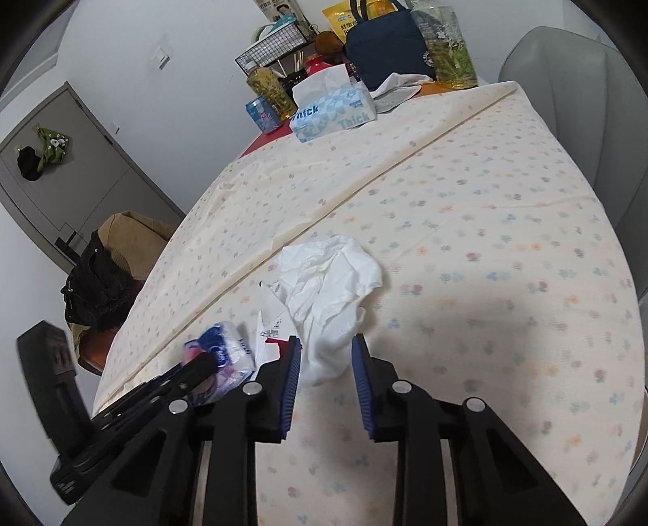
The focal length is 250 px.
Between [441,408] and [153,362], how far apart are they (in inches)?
12.88

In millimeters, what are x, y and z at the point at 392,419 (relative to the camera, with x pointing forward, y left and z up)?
(66, -21, -44)

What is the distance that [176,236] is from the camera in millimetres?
463

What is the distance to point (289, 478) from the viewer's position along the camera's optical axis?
12.0 cm

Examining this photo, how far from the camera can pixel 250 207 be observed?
34.7cm

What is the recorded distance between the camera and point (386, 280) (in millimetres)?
175

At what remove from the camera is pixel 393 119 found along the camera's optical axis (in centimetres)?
29.7

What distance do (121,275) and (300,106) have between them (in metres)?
0.628

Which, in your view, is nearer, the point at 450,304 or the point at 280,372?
the point at 280,372

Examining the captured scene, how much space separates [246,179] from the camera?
0.402 metres

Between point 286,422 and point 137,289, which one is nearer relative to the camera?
point 286,422

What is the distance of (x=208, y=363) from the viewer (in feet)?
0.562

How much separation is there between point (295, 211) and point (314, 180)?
64 mm

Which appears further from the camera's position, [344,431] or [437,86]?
[437,86]

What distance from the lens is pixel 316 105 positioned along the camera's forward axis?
343 millimetres

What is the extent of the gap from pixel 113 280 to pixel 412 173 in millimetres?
743

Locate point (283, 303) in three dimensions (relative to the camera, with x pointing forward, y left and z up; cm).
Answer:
(18.2, 3.0, -1.9)

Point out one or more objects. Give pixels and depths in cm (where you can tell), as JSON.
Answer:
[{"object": "pack", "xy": [220, 352], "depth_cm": 18.2}, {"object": "wire basket", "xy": [275, 44]}]
